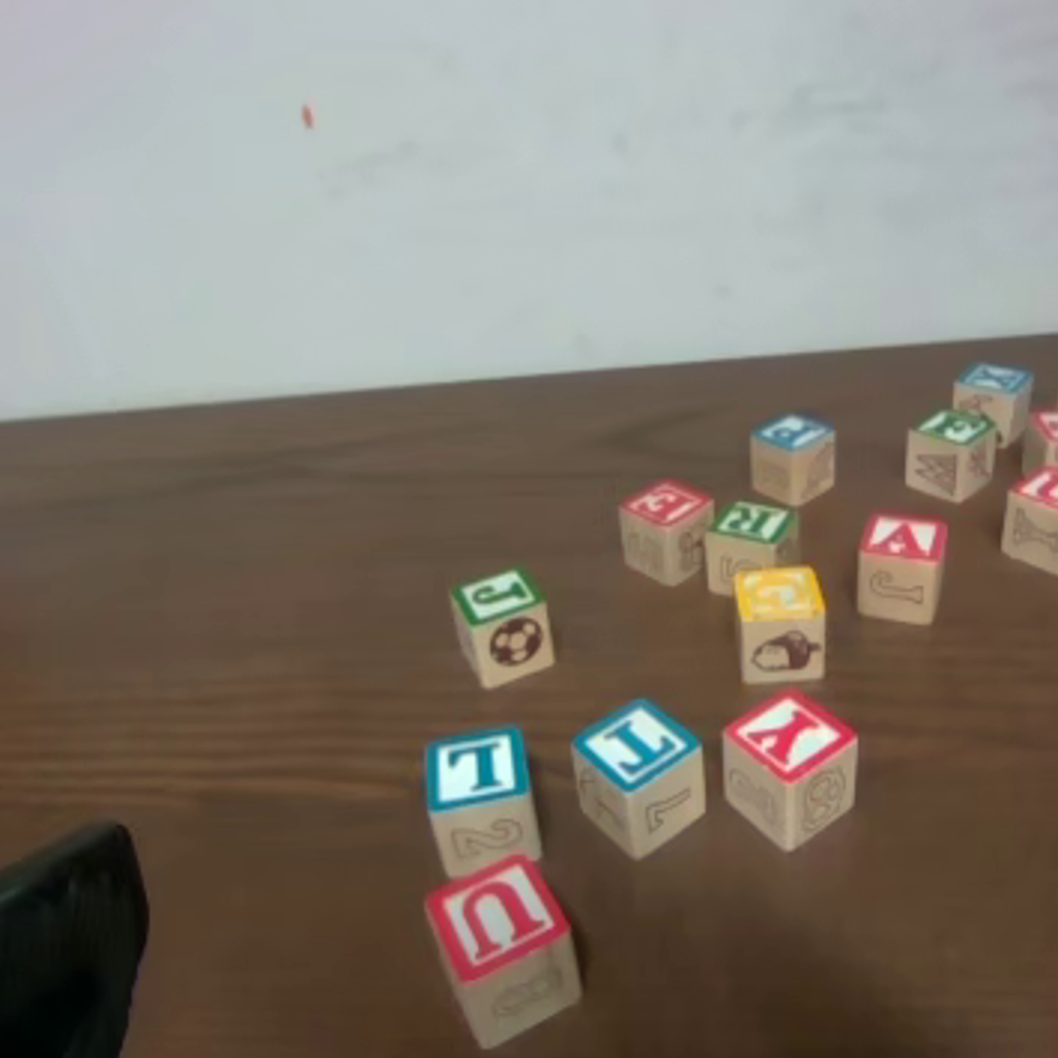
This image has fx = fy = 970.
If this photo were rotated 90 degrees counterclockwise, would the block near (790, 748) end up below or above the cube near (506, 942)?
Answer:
above
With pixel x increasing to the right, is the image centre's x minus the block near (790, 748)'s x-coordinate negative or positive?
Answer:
negative
